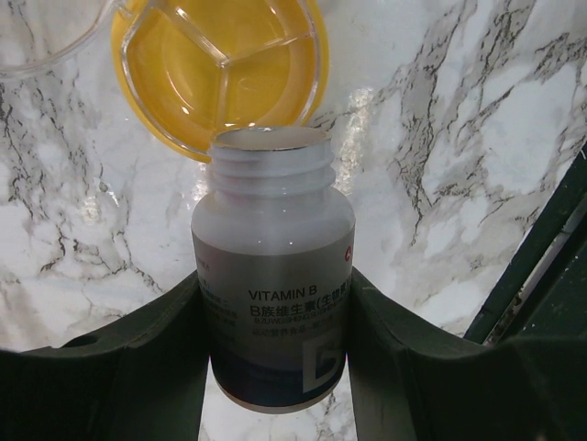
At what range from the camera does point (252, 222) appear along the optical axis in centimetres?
9.1

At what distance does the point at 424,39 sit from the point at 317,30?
0.149 feet

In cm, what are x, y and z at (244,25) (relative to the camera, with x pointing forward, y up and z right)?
(12.8, 7.2, -1.9)

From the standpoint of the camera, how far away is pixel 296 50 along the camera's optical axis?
0.131 m

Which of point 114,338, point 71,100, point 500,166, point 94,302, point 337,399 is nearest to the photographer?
point 114,338

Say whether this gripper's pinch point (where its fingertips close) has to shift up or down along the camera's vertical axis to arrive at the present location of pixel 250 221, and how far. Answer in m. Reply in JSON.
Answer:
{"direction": "up", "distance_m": 0.019}

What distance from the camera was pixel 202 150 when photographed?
140mm

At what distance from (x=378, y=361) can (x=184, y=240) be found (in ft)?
0.439

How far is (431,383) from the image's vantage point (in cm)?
5.0

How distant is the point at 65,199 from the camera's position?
6.44 inches

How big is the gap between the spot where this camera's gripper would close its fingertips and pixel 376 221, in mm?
60

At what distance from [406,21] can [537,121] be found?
0.250 ft

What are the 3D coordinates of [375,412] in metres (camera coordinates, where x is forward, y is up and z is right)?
(0.069, -0.036, 0.015)

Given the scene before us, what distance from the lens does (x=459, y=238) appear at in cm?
18.9

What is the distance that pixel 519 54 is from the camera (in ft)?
0.473

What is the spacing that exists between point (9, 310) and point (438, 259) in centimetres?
23.5

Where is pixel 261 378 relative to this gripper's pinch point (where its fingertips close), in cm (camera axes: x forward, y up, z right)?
(-4.3, -2.7, -0.4)

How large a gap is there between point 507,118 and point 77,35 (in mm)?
178

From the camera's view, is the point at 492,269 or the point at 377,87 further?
the point at 492,269

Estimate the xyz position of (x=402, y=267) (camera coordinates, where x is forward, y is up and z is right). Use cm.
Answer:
(19.6, -2.3, 5.8)

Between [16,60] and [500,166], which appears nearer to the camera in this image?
[16,60]

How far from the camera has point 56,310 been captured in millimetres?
196

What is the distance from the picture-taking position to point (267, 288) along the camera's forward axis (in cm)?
9.4

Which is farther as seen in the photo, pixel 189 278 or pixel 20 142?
pixel 20 142

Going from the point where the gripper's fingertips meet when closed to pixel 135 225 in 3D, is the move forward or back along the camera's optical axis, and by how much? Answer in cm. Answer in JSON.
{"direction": "forward", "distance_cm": 2.3}

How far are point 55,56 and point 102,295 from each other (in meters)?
0.118

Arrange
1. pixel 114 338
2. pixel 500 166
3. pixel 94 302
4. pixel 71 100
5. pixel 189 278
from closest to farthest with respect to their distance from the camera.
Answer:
pixel 114 338, pixel 189 278, pixel 71 100, pixel 500 166, pixel 94 302
